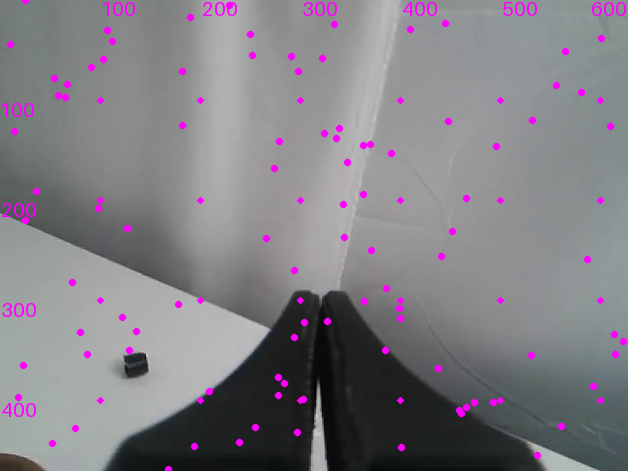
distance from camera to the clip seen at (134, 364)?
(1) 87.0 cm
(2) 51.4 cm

(2) 51.4 cm

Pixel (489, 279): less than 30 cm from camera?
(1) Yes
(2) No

(2) No

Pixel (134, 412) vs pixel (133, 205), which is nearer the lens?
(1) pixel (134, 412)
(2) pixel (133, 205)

(1) pixel (134, 412)

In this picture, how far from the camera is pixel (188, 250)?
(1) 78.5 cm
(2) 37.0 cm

(1) 78.5 cm

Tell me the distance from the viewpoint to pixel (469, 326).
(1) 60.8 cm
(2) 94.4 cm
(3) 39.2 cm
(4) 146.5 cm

(1) 60.8 cm

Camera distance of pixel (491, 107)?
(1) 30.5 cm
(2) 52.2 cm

(2) 52.2 cm

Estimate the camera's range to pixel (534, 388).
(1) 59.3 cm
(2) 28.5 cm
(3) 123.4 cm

(1) 59.3 cm

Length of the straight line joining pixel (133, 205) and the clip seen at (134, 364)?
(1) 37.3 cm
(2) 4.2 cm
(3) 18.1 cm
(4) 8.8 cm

(1) 37.3 cm

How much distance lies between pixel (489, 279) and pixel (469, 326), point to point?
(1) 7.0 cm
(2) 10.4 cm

(1) 7.0 cm

